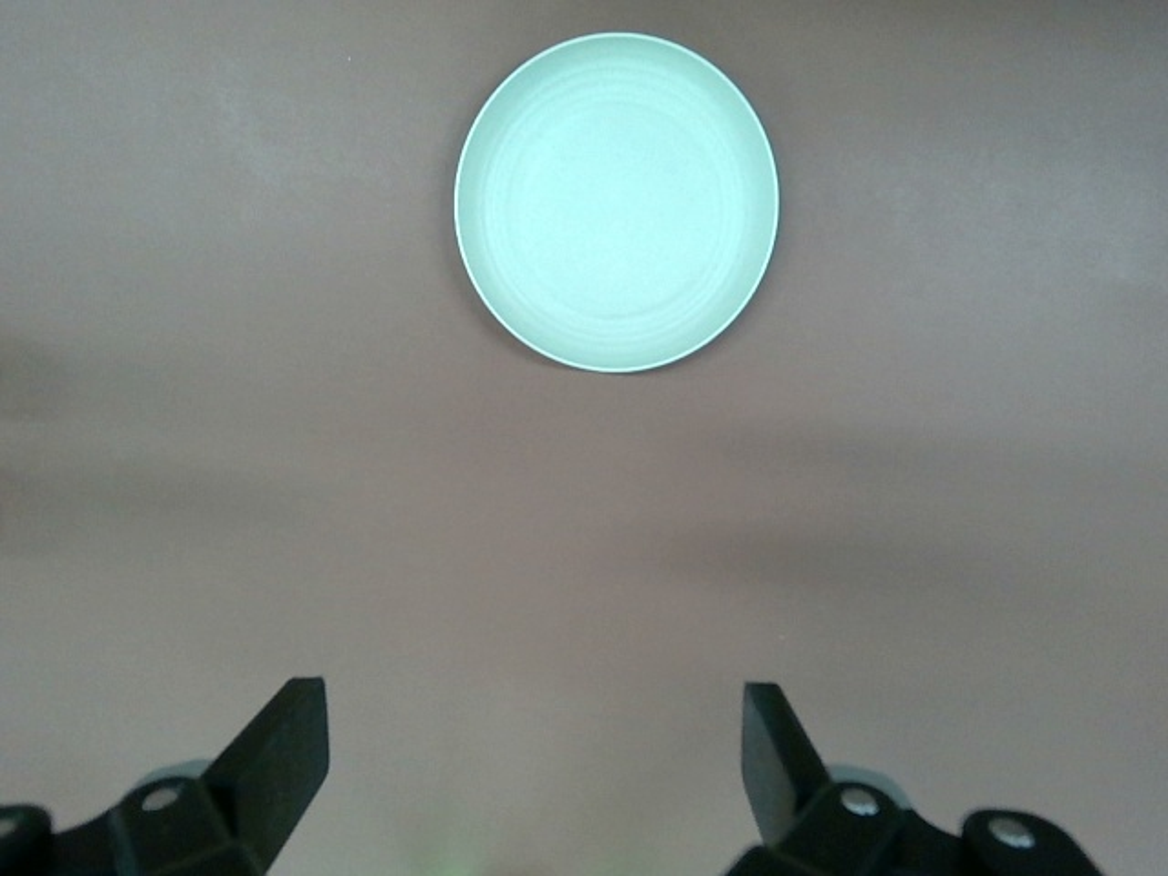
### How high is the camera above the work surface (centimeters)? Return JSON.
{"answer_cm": 53.7}

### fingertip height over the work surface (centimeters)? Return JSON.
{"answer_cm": 39.3}

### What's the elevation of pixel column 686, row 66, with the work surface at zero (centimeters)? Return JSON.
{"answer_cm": 2.2}

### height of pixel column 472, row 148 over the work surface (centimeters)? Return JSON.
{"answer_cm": 2.1}

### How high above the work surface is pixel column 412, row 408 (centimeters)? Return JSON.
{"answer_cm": 0.0}

